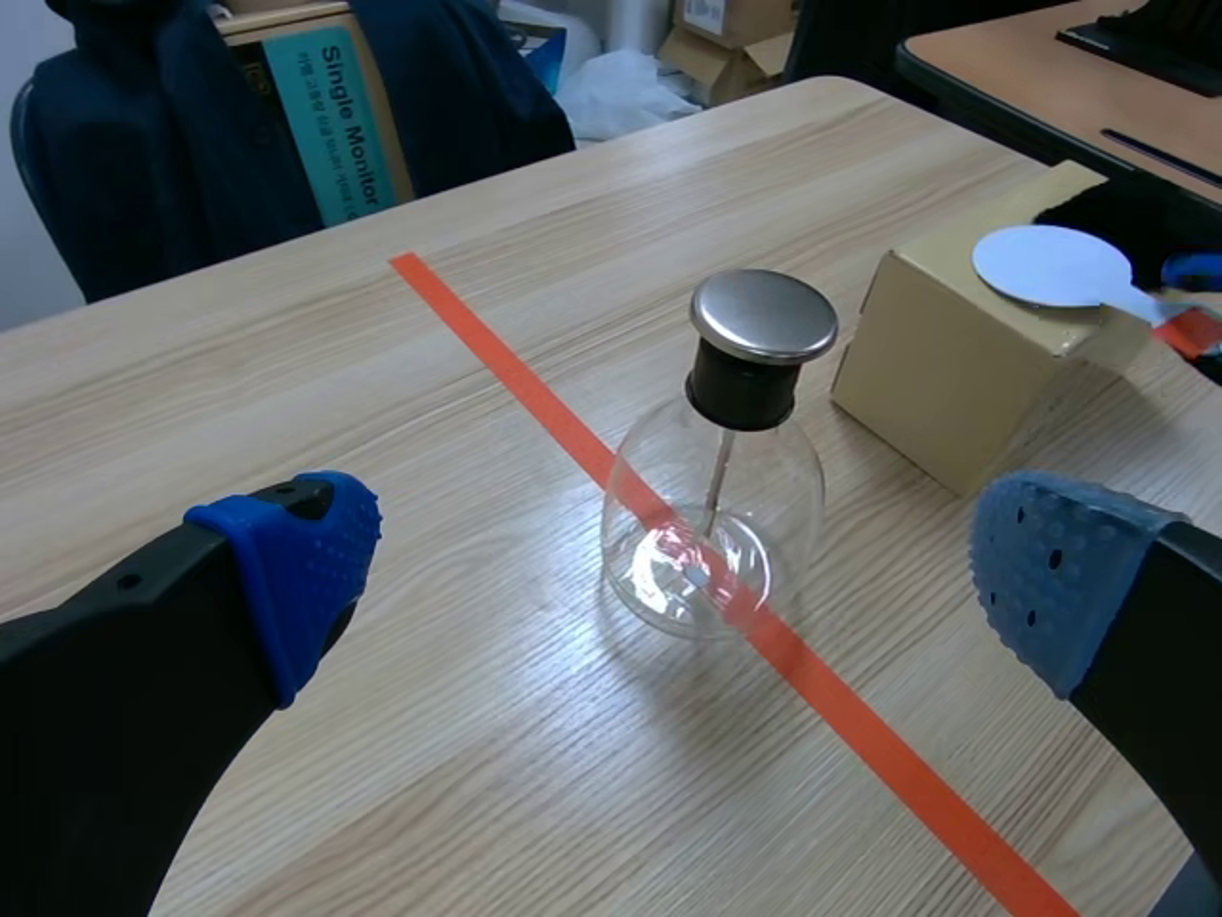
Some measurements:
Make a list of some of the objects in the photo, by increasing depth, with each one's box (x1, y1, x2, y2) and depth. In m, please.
- orange tape strip: [391, 254, 1077, 917], 0.283 m
- white round paddle: [974, 225, 1186, 327], 0.351 m
- brown cardboard box: [832, 164, 1149, 495], 0.364 m
- dark blue jacket: [27, 0, 573, 302], 0.513 m
- brown cardboard box: [218, 0, 414, 225], 0.535 m
- brown cardboard box: [659, 29, 792, 107], 2.134 m
- white plastic bag: [558, 50, 701, 139], 2.146 m

